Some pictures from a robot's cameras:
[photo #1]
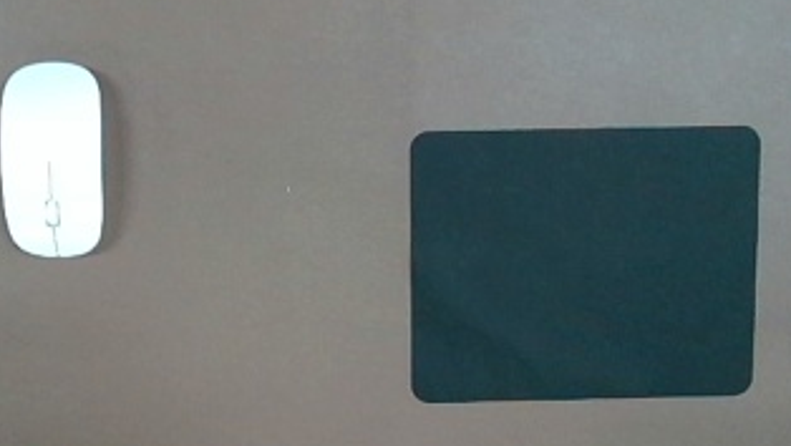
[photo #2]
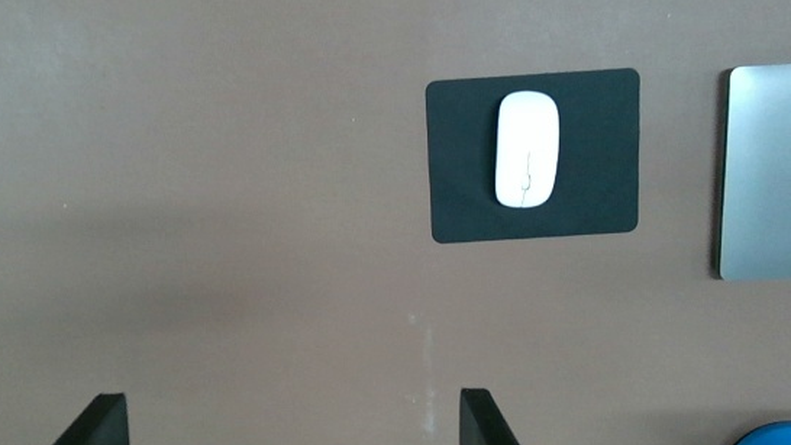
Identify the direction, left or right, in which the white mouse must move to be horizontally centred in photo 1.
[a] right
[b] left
[a]

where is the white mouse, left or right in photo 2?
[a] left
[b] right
[b]

